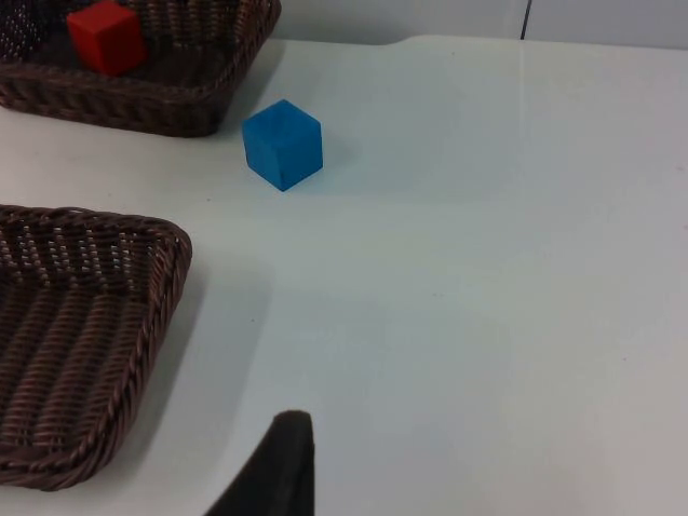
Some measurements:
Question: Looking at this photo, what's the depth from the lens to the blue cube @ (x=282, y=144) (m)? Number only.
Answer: 0.54

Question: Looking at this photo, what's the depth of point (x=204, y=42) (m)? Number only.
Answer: 0.71

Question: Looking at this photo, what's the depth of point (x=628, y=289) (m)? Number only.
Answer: 0.49

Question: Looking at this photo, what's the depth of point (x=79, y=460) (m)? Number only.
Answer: 0.35

